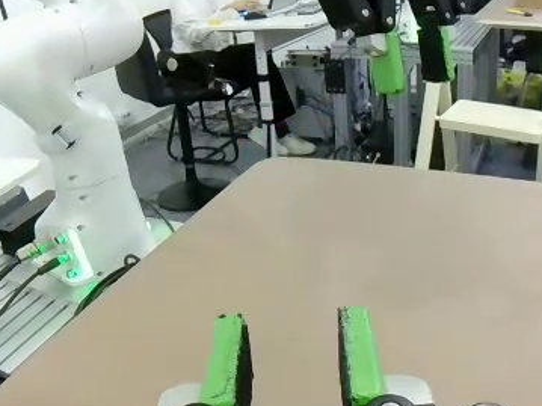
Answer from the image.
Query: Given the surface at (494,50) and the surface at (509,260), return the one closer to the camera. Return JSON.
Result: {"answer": "surface at (509,260)"}
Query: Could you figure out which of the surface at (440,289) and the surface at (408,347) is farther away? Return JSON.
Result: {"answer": "surface at (440,289)"}
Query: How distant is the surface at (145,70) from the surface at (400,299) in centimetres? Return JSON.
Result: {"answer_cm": 212.3}
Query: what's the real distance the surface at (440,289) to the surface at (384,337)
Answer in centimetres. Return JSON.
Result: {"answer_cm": 8.1}
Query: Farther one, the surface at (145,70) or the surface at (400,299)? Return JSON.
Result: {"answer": "surface at (145,70)"}
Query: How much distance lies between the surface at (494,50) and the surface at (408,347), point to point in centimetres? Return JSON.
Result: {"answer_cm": 246.8}
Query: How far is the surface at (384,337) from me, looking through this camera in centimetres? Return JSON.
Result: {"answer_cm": 41.3}
